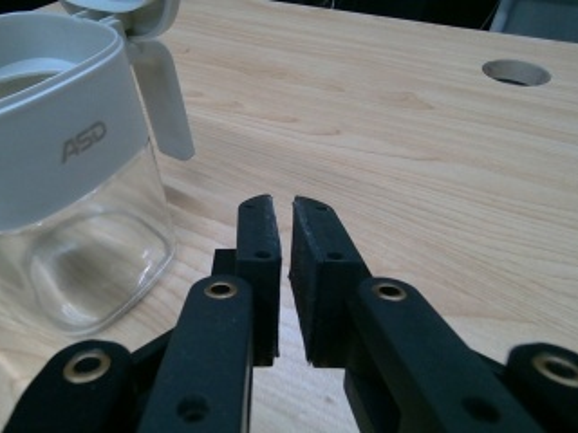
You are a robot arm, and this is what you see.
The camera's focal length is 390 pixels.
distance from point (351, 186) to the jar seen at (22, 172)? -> ~172 millimeters
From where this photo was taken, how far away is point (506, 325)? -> ~175 millimeters
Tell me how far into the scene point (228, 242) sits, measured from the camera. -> ~201 millimeters
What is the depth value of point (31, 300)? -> ~173 millimeters
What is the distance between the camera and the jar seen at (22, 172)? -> ~102 millimeters
